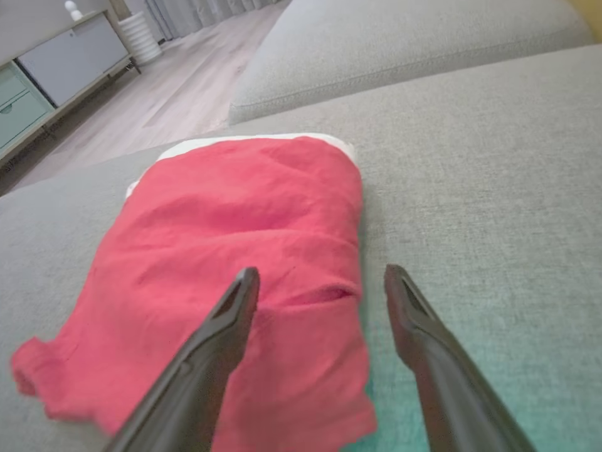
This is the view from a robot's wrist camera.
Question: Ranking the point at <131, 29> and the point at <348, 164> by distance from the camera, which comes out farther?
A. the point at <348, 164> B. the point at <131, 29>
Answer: B.

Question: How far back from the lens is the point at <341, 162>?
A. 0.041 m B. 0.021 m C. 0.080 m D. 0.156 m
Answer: D.

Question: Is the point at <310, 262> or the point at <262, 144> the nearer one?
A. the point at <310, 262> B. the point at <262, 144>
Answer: A.

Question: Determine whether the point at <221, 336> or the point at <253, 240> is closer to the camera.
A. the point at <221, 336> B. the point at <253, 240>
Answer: A.

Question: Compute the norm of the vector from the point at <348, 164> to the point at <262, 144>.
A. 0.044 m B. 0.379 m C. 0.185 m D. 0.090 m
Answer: A.

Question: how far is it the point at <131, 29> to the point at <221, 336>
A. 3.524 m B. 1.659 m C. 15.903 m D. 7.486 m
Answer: A.

